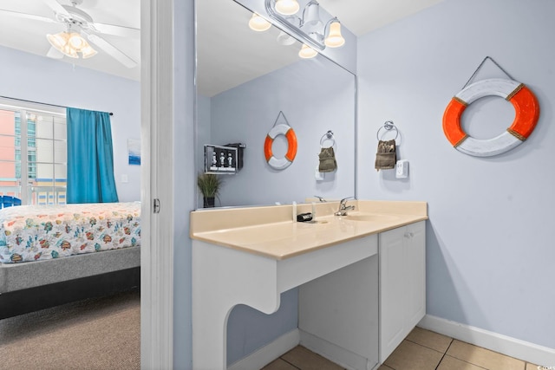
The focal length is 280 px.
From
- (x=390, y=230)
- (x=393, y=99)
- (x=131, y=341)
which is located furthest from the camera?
(x=393, y=99)

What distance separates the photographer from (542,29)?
1.67m

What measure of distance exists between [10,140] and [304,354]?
4119 mm

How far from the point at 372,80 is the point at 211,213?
183 cm

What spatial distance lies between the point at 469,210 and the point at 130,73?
412cm

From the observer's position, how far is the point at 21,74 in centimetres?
323

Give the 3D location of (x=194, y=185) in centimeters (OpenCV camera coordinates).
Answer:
(-39, 0, 131)

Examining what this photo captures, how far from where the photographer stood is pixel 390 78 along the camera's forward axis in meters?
2.27

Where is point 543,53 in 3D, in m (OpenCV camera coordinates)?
(1.58, -0.78, 1.67)

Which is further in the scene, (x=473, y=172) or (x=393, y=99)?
(x=393, y=99)

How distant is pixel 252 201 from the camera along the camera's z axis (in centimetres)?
164

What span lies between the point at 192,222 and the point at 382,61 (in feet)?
6.62

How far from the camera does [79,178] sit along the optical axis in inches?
141

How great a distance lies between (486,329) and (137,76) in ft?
14.9

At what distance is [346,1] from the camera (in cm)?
198

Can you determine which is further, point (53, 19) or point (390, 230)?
point (53, 19)

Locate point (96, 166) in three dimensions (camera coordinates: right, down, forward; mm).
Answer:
(-2380, -240, 3701)

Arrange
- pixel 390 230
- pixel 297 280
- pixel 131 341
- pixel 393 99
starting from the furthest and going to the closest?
pixel 393 99 > pixel 131 341 > pixel 390 230 > pixel 297 280

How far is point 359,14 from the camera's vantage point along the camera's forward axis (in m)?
2.14

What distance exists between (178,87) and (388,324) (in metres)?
1.63

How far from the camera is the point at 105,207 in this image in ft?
9.45

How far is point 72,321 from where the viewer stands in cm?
217

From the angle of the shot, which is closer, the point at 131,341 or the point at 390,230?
the point at 390,230
